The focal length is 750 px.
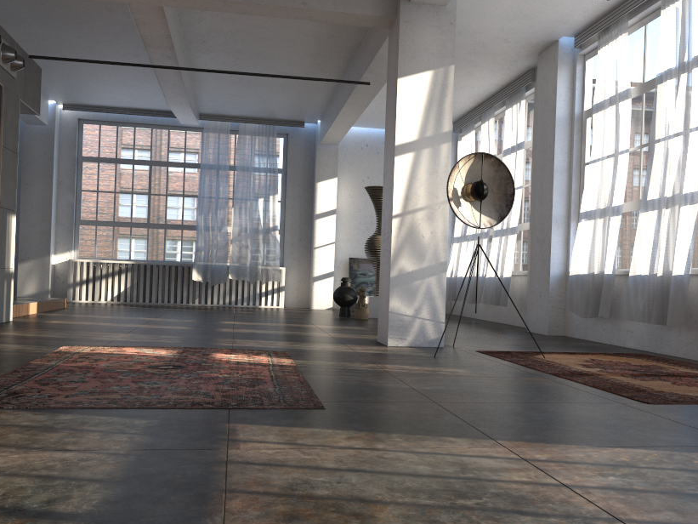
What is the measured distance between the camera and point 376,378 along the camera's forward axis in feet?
16.4

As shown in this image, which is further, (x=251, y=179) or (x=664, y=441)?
(x=251, y=179)

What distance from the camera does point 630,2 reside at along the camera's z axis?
8461mm

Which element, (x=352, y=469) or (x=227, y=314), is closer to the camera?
(x=352, y=469)

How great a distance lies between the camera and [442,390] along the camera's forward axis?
457 centimetres

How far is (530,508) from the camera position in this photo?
2.18m

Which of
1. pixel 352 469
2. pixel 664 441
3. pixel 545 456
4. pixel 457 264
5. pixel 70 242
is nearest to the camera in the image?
pixel 352 469

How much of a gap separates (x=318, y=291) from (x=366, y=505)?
13870mm

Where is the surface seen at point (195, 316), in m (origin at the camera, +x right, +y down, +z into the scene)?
(-2.39, 0.84, 11.80)

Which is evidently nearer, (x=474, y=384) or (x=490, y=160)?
(x=474, y=384)

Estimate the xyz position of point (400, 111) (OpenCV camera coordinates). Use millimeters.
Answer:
(522, -1508, 7596)

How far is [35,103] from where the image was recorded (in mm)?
10152

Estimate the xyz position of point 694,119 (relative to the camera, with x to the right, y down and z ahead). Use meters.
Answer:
(3.36, -1.39, 7.24)

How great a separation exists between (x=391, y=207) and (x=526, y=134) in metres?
5.51

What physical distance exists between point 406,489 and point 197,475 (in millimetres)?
684

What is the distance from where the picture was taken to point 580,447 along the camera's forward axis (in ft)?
9.99

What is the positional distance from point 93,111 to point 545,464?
47.8ft

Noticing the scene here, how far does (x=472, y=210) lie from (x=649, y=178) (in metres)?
2.13

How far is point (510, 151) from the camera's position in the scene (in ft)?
40.8

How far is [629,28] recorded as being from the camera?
8.86 m

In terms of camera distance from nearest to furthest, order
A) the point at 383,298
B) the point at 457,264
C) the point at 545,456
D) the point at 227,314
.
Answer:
the point at 545,456 < the point at 383,298 < the point at 227,314 < the point at 457,264

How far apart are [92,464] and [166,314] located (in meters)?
9.65

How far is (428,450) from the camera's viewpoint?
9.54 ft
